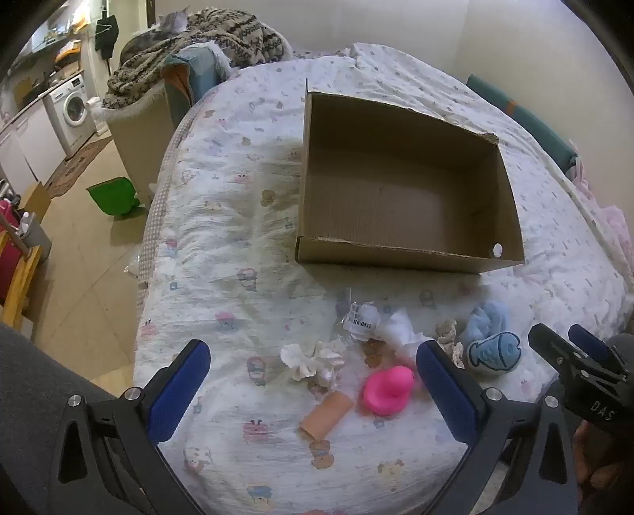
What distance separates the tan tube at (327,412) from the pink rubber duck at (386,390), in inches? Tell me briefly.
It's about 2.2 inches.
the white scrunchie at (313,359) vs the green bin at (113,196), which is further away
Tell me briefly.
The more distant is the green bin.
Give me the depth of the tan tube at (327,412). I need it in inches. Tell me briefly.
I'd estimate 7.4 inches.
